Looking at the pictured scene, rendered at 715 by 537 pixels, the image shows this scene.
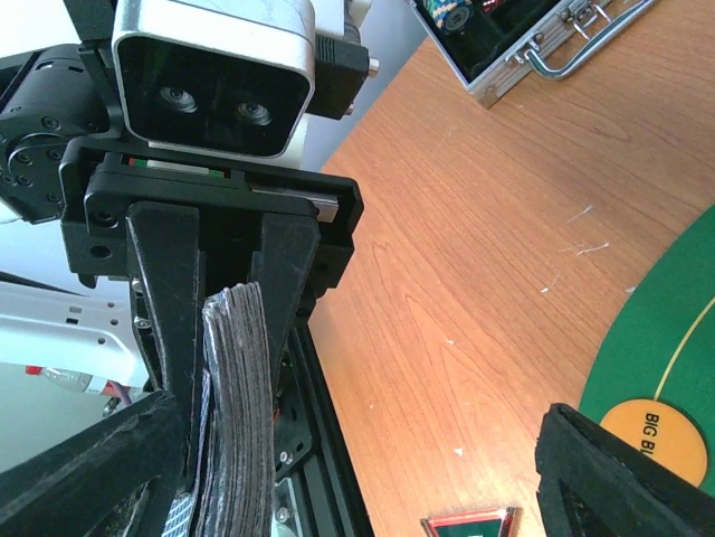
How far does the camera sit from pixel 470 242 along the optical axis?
1.205ft

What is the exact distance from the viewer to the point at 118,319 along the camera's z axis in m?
0.364

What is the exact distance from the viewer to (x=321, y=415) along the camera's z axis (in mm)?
413

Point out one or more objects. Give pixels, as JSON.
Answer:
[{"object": "triangle", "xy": [469, 524]}]

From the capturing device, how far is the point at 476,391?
0.314 m

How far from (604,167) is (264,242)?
0.888 feet

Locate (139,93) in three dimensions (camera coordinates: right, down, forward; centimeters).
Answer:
(-5.0, -4.0, 9.9)

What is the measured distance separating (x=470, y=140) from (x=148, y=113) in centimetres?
35.4

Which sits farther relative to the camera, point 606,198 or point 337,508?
point 337,508

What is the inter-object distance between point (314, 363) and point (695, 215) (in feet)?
1.132

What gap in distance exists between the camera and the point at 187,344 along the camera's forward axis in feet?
0.386

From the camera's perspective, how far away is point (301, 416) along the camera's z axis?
16.68 inches

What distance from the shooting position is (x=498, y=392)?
0.301 m

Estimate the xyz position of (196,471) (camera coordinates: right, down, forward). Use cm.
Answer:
(-3.7, 4.7, 10.0)

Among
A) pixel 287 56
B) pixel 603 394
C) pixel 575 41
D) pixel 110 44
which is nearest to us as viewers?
pixel 287 56

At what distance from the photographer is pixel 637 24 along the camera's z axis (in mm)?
328

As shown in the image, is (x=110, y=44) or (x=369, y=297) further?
(x=369, y=297)

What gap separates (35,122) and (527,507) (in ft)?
1.068
